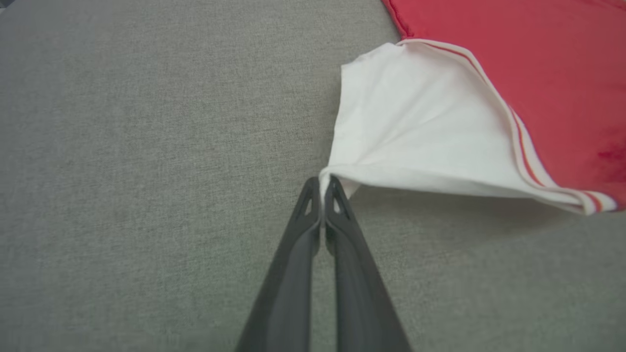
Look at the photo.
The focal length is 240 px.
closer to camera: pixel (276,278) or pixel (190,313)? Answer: Pixel (276,278) is closer.
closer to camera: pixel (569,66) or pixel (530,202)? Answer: Pixel (530,202) is closer.
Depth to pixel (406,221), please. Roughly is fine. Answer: Close to 14 cm.
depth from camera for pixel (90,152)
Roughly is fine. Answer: Roughly 14 cm.
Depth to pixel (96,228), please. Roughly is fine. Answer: About 13 cm from the camera.
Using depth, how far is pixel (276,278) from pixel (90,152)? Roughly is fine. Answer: I'd say 16 cm.
